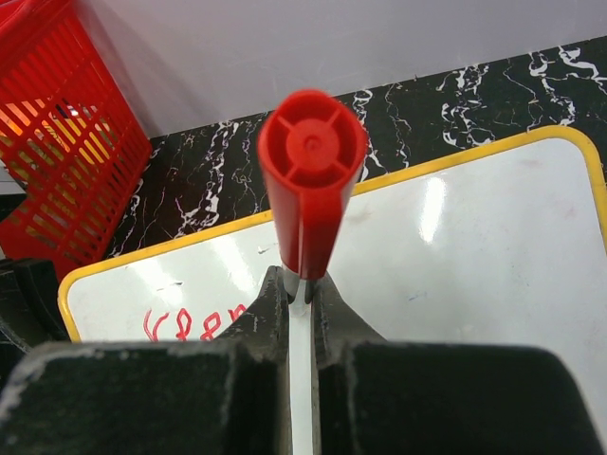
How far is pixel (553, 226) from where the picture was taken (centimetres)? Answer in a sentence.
Relative to the camera, pixel (553, 226) sits at a depth of 17.3 centimetres.
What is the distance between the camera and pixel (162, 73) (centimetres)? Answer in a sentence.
From where the picture was taken, pixel (162, 73) is about 52.9 centimetres away.
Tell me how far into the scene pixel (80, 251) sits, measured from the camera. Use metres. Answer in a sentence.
Pixel (80, 251) lies at roughly 0.435 metres from the camera.
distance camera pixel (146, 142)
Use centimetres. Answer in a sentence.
Pixel (146, 142) lies at roughly 57.9 centimetres from the camera.
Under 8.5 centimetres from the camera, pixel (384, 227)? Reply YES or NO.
NO.
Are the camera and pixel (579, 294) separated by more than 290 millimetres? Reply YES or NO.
NO.
